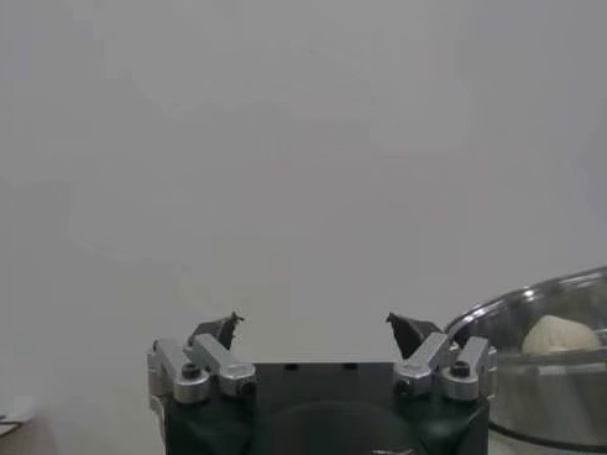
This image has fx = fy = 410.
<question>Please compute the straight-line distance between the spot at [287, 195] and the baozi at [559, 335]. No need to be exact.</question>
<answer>~17 inches</answer>
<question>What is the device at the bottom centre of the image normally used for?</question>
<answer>Grasping and holding objects</answer>
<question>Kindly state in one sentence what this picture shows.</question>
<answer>The picture shows an open robotic gripper in front of a plain pale background, with a metal vessel holding a whitish, bun-like item at the right.</answer>
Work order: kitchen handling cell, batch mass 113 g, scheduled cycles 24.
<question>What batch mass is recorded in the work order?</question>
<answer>The recorded batch mass is 113 g.</answer>
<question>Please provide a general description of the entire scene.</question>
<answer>A black robotic gripper with silver metal linkages occupies the bottom centre of the view, with its two jaws apart. To the right is a round, shiny metal vessel containing a pale, rounded item that resembles a steamed bun. The background is a largely plain, light grey surface.</answer>
